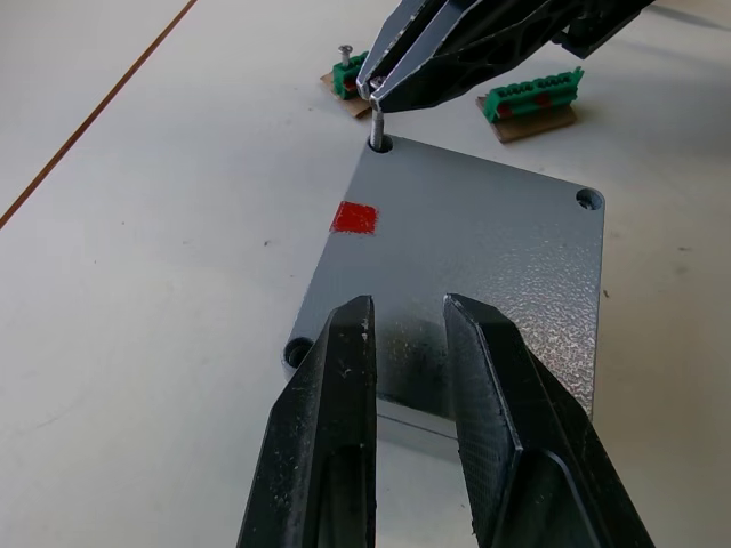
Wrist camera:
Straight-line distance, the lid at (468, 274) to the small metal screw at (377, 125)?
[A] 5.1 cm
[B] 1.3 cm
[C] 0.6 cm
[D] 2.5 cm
[A]
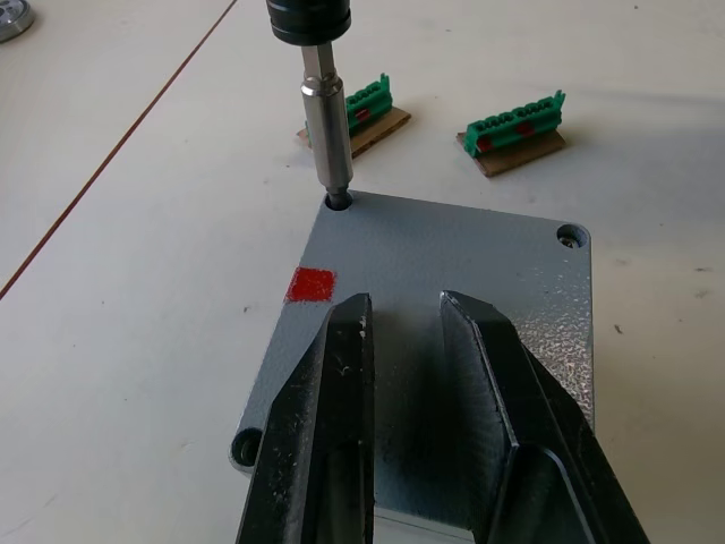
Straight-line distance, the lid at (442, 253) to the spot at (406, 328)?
2.2 cm
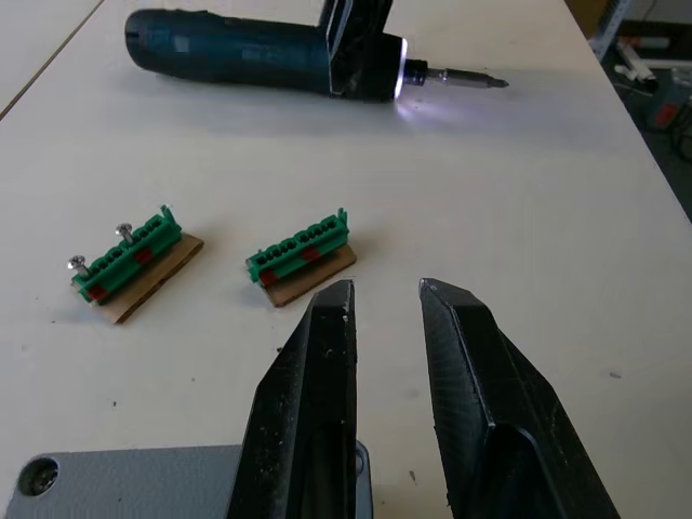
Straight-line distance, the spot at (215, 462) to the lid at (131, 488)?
2.0 cm
